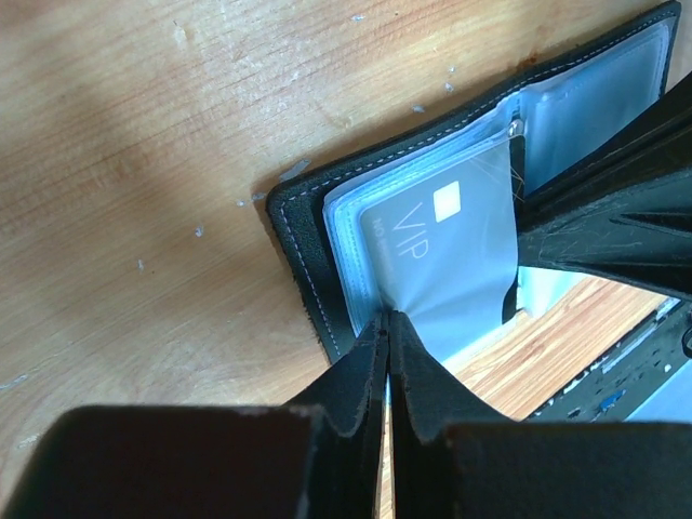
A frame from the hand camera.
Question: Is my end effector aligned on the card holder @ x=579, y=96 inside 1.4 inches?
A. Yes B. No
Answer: B

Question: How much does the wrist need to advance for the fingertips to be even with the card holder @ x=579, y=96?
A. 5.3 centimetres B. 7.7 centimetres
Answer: A

